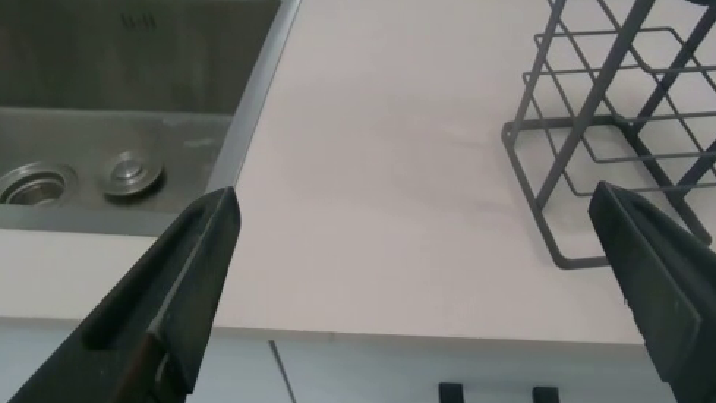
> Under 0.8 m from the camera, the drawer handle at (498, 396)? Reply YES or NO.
YES
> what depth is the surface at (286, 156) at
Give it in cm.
The camera is 37.7 cm from the surface at (286, 156).
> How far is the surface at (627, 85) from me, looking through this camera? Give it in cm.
Approximately 44.1 cm.
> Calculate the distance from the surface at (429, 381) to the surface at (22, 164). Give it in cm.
They're about 57.4 cm apart.
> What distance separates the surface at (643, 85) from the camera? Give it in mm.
I'd say 438 mm.
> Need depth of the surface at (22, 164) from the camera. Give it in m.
It's roughly 0.616 m from the lens.
